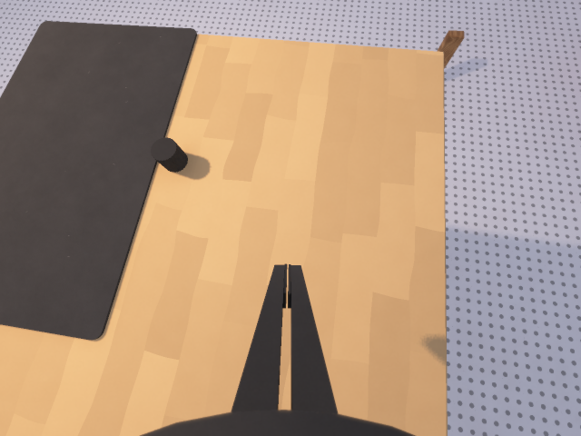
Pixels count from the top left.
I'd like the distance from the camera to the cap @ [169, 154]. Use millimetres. 256 millimetres
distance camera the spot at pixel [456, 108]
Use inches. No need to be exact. 52 inches
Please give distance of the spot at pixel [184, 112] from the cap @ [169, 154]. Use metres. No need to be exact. 0.08 metres
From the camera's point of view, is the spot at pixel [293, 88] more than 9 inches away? yes
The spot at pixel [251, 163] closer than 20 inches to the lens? yes
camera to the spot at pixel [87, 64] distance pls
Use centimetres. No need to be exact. 33 centimetres
